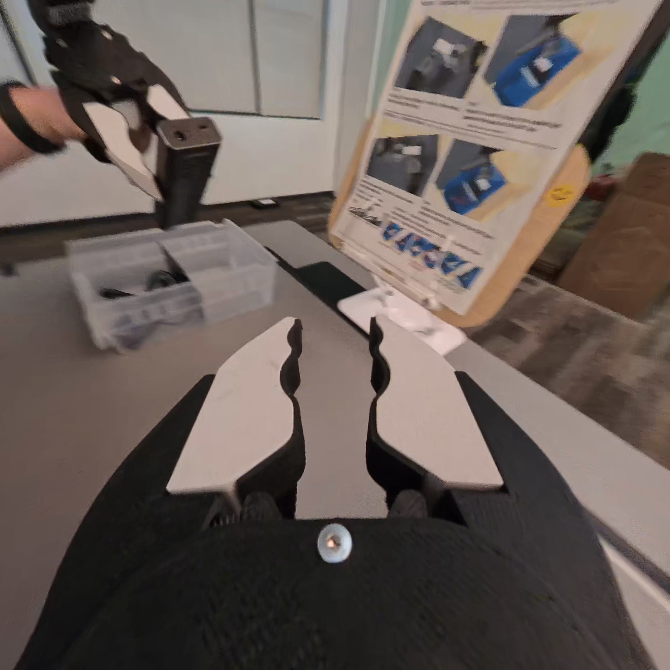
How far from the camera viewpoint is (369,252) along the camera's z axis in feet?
1.586

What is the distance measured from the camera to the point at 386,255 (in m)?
0.463

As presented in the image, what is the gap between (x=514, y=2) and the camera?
32.2 centimetres

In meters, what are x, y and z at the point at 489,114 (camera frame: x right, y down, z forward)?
(0.184, -0.261, 0.351)

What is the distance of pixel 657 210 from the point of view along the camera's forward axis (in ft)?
5.864

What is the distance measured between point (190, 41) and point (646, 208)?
334.3cm

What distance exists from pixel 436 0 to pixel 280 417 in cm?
55.7

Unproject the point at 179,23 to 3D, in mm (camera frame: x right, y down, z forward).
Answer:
(-1103, -2213, 2143)

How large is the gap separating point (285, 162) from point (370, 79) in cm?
107.1

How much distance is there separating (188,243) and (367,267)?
391 millimetres

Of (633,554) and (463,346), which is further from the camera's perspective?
(463,346)

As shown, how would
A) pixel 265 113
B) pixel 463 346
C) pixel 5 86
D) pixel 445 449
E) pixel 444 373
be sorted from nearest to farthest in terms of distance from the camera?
1. pixel 445 449
2. pixel 444 373
3. pixel 5 86
4. pixel 463 346
5. pixel 265 113

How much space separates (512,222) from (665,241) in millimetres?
2392

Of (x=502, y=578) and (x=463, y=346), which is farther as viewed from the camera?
(x=463, y=346)

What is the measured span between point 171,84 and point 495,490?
1.439ft

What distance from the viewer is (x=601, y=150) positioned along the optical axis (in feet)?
13.226

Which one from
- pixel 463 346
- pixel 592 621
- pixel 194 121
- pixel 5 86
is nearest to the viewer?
pixel 592 621

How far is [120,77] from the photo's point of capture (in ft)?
0.953

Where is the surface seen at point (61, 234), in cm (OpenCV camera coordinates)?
(-199.7, -73.1, 220.1)

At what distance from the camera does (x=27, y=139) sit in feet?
1.104

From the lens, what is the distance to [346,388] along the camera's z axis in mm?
459

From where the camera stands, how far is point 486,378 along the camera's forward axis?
0.504 metres

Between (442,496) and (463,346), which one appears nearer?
(442,496)
